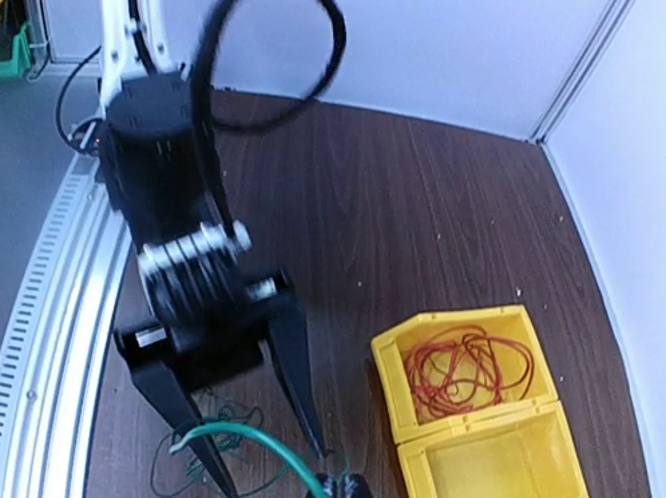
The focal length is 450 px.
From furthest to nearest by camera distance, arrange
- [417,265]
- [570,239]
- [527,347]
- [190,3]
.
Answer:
[570,239], [190,3], [417,265], [527,347]

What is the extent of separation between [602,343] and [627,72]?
468 mm

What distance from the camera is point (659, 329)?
0.55 meters

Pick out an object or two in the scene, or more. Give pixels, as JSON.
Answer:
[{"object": "green cable", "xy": [260, 406]}]

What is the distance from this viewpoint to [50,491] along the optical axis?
34.0 centimetres

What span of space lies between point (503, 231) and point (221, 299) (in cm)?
55.4

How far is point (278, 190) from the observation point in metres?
0.63

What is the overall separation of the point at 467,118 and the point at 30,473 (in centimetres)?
92.4

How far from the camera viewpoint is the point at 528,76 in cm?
78.8

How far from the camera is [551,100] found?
2.732 feet

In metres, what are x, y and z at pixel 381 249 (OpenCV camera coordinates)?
(0.065, 0.000, 0.605)

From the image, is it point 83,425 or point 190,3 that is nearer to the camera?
point 83,425

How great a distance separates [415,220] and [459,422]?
12.70 inches

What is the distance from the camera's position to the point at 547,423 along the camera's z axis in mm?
437

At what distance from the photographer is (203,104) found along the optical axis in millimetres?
226

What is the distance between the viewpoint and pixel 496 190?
73.2cm

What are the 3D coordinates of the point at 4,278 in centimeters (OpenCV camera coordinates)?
(-40.0, 3.5, 45.2)
